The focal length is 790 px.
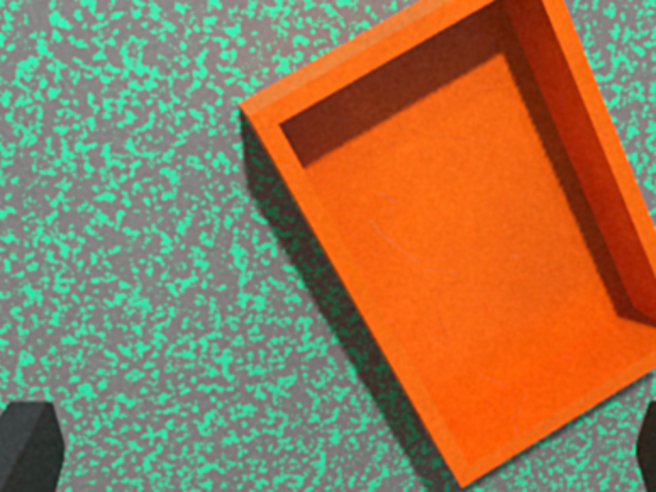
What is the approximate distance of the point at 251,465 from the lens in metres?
0.217

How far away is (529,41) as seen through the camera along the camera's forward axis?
19.0 centimetres

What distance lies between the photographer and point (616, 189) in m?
0.191

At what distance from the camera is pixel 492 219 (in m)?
0.208

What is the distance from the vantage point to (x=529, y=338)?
22.0cm

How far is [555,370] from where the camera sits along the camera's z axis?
21.7cm

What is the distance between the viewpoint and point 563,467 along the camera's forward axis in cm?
23.8

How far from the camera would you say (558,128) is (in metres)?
0.203

